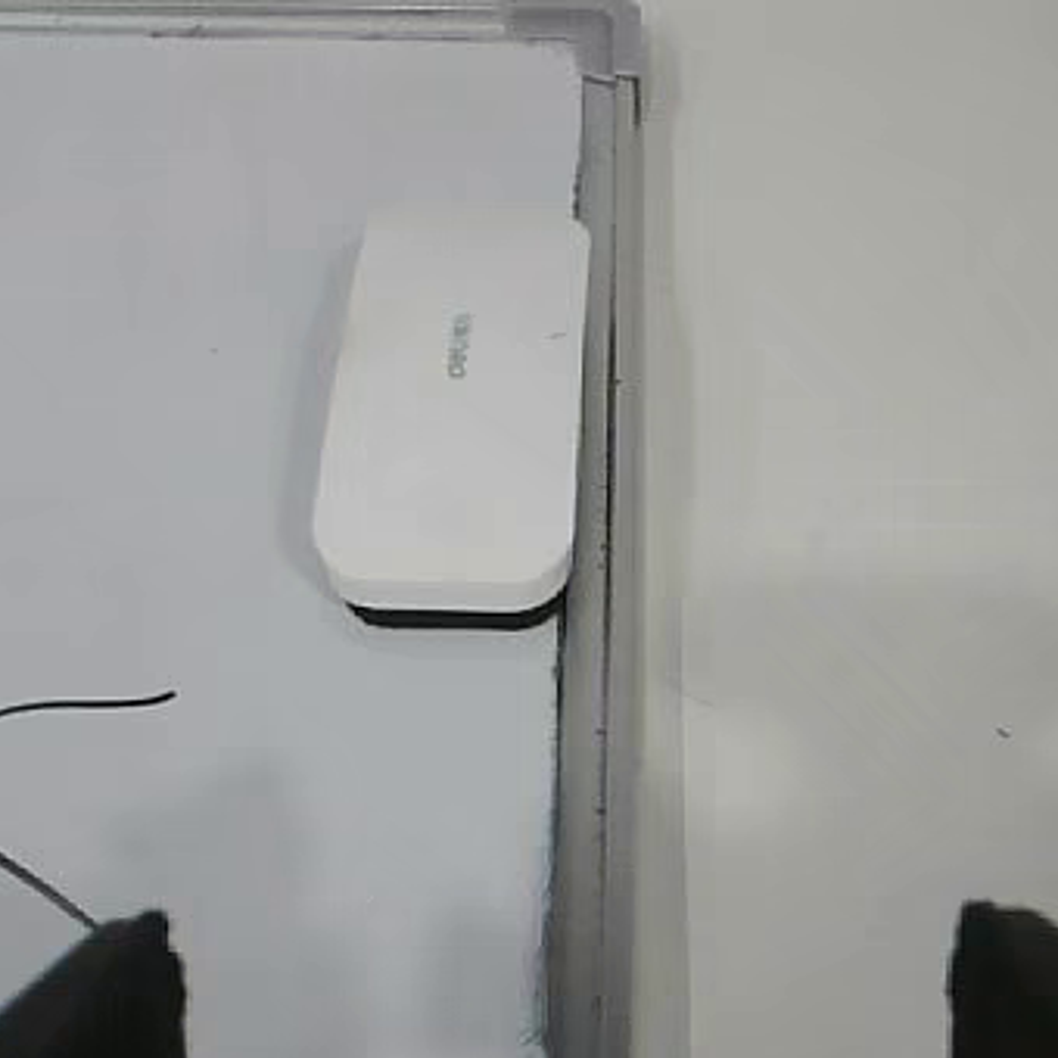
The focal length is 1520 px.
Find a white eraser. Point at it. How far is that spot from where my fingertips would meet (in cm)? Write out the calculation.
Where the fingertips would meet: pixel (559, 1010), depth ≈ 12.1 cm
White eraser: pixel (452, 437), depth ≈ 37.1 cm
Ahead = object depth - fingertip depth = 37.1 - 12.1 = 25.0 cm
Right of the fingertips ≈ -2.8 cm
Down from the fingertips ≈ -8.7 cm
Distance = sqrt(ahead^2 + right^2 + down^2) = sqrt(25.0^2 + (-2.8)^2 + (-8.7)^2) = 26.6 cm
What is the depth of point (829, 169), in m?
0.483
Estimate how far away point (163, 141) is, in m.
0.481
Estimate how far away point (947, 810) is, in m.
0.352
